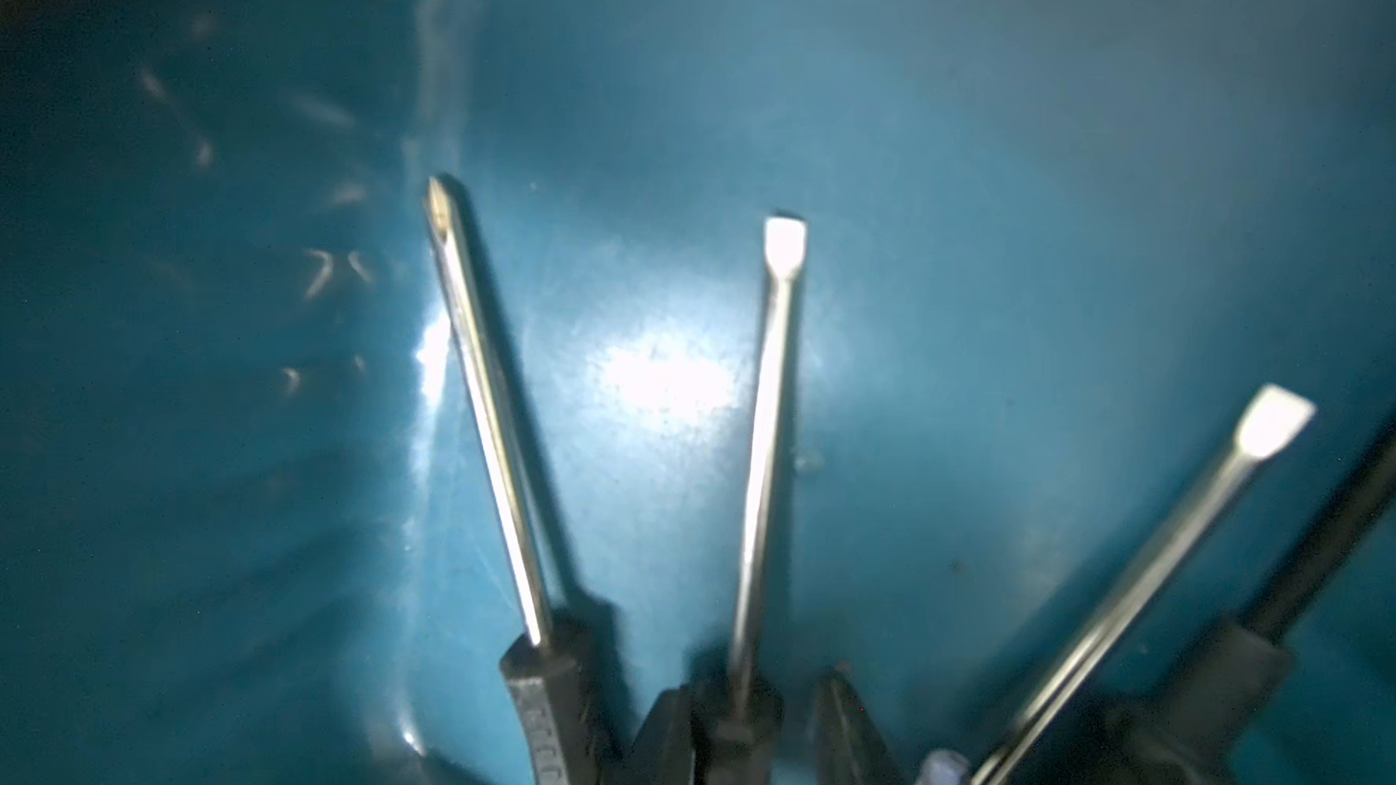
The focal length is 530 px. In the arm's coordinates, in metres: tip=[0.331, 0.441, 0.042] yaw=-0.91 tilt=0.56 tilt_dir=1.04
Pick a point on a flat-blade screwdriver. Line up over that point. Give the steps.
Flat-blade screwdriver: at (762, 460)
Where the gripper would land: (749, 718)
Error right in the image ~ 0.004 m
Error up in the image ~ 0.044 m
Image right, in the arm's axes = (cos(yaw), sin(yaw)) = (cos(-0.91), sin(-0.91)) = (0.614, -0.790)
Image up, in the arm's axes = (-sin(yaw), cos(yaw)) = (0.790, 0.614)
Move = error right * image right + error up * image up = 0.004 * (0.614, -0.790) + 0.044 * (0.790, 0.614) = (0.037, 0.024) m
New position = tip + move = (0.331, 0.441) + (0.037, 0.024) = (0.368, 0.465) m
Distance to move = sqrt(0.037**2 + 0.024**2) = 0.044 m
Lined up before moving (within 0.02 m)? 0.044 >= 0.02, so no
